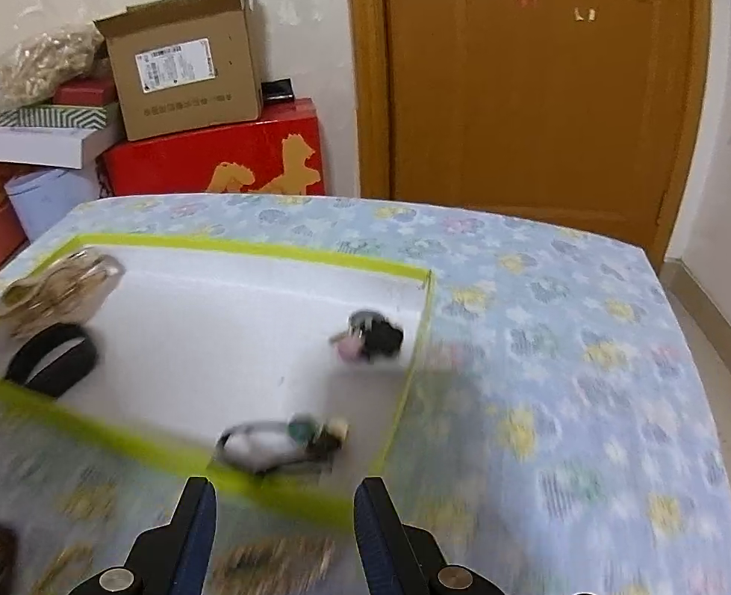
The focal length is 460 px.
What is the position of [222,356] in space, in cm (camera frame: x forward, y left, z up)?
(24.9, 8.1, -3.3)

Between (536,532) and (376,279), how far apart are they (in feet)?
0.54

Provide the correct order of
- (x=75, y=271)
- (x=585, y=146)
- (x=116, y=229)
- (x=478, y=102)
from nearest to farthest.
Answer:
1. (x=75, y=271)
2. (x=116, y=229)
3. (x=478, y=102)
4. (x=585, y=146)

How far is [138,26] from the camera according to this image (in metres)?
0.61

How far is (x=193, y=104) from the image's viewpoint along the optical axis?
0.72 m

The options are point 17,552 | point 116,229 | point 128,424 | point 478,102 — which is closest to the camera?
point 17,552

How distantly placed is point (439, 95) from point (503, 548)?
0.89 m

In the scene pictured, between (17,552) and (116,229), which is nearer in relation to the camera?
(17,552)

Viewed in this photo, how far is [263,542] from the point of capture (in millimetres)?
163

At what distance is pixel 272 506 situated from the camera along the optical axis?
0.17m

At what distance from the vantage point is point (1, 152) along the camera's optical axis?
23.33 inches

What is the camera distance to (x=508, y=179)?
1.01m

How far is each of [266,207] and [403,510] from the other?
30.4 cm

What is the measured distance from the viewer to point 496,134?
3.091 ft

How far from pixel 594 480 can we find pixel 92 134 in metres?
0.81

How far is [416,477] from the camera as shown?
0.19m

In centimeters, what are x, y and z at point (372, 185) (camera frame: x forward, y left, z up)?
(102.1, -2.1, 25.2)

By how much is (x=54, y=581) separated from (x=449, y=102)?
975 millimetres

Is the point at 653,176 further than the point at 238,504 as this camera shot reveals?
Yes

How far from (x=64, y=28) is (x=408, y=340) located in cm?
75.2

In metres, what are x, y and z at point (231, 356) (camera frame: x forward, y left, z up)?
(0.249, 0.075, -0.032)

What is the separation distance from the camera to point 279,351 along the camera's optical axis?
0.25 meters

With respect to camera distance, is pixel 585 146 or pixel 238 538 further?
pixel 585 146
